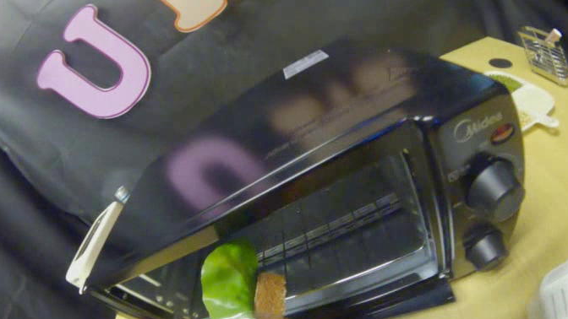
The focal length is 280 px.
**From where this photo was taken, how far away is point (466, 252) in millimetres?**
About 163 mm.

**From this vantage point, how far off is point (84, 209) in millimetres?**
About 742 mm.

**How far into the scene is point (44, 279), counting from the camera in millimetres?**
About 519 mm.

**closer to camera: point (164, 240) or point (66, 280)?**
Point (164, 240).

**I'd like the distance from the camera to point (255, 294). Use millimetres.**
About 109 mm.

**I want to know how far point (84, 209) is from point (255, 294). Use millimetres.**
About 914 mm.

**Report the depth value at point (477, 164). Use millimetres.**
About 116 mm.

